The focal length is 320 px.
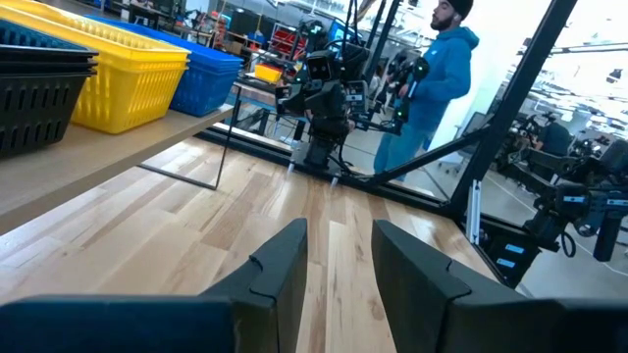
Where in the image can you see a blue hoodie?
[432,78]

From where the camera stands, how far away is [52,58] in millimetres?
172

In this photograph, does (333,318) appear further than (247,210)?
No

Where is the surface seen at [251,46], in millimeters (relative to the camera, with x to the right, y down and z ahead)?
(-736, -1514, 3603)

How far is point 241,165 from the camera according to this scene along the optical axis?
2.290 ft

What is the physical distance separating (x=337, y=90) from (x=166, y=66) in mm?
381

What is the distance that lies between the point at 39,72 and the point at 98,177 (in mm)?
68

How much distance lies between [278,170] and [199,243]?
357 mm

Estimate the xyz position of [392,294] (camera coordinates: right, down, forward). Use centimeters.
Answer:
(2.1, 3.1, 8.6)

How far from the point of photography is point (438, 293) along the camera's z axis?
2.46 inches

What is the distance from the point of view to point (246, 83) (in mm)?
1851

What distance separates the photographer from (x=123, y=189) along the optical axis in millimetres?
463

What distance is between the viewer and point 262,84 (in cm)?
195.4

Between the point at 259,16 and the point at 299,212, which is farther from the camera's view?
the point at 259,16

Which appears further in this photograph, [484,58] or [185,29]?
[484,58]

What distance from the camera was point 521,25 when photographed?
11.202 feet

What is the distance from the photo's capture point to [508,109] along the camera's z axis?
714 mm

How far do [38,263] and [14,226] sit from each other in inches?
8.02
